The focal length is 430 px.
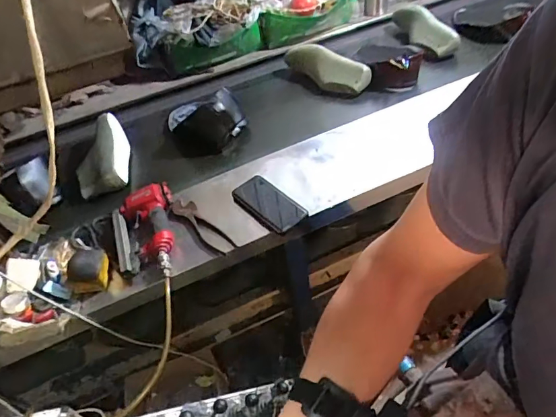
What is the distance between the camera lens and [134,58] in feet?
4.10

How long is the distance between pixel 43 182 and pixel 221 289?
600 millimetres

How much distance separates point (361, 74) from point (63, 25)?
2.436 ft

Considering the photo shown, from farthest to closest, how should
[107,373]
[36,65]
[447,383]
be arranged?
[107,373] → [36,65] → [447,383]

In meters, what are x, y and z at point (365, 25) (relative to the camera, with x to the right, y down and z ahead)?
(0.274, -0.572, 1.350)

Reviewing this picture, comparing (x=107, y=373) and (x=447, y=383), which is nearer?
(x=447, y=383)

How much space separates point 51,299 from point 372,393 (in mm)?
656

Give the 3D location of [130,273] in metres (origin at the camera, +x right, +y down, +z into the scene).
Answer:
(-0.288, 0.126, 0.842)

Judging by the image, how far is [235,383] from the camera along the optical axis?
4.946 ft

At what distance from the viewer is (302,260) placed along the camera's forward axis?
4.623ft

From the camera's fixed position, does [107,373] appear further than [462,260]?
Yes

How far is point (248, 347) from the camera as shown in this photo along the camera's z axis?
1.50 metres

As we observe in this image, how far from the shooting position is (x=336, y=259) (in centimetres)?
136.5

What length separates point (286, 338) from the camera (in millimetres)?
1524

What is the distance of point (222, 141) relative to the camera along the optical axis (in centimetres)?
113.7

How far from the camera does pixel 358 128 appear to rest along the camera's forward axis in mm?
1066

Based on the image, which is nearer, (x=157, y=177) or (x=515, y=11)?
(x=157, y=177)

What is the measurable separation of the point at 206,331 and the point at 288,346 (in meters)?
0.32

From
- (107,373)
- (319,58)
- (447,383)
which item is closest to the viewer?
(447,383)

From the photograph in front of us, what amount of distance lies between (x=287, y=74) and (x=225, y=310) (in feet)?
2.44

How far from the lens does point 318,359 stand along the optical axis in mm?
405

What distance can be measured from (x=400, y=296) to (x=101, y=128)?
100.8 centimetres

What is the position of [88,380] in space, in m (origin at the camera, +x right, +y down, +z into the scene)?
(-0.574, 0.521, 1.311)
